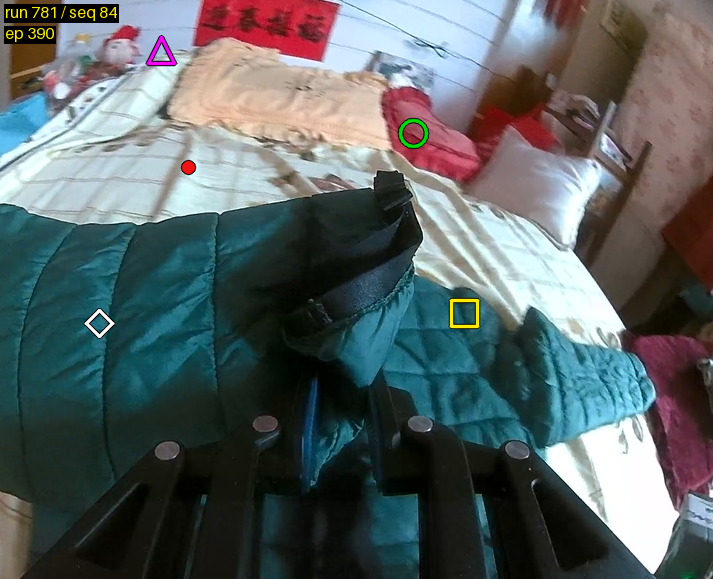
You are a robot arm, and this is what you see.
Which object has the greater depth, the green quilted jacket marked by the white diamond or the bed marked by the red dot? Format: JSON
{"estimate": "bed"}

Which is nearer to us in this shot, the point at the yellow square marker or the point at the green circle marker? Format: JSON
{"estimate": "point at the yellow square marker"}

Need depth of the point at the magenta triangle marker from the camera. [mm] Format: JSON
{"estimate_mm": 721}

